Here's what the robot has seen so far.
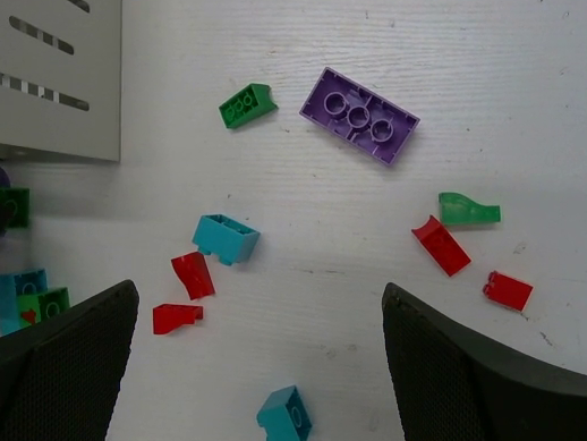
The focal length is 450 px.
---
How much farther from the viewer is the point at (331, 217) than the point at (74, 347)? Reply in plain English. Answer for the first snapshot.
The offset in depth of the point at (331, 217) relative to the point at (74, 347) is 19.2 centimetres.
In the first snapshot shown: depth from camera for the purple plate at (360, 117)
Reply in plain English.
From where the picture was taken, the purple plate at (360, 117) is about 27.2 centimetres away.
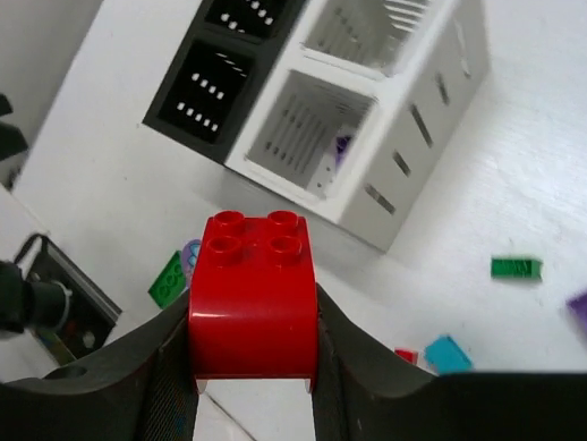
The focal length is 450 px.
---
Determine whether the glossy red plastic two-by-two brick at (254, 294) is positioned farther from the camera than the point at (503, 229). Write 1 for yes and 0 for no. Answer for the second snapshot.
0
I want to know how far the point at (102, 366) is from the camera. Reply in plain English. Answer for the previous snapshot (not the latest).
The point at (102, 366) has a depth from the camera of 11.7 centimetres.
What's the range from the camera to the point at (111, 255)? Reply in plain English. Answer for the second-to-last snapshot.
From the look of it, the point at (111, 255) is 33.0 centimetres from the camera.
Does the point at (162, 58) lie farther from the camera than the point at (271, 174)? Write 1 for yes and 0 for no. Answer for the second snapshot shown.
1
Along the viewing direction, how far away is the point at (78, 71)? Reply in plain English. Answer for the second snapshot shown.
The point at (78, 71) sits 68.8 centimetres from the camera.
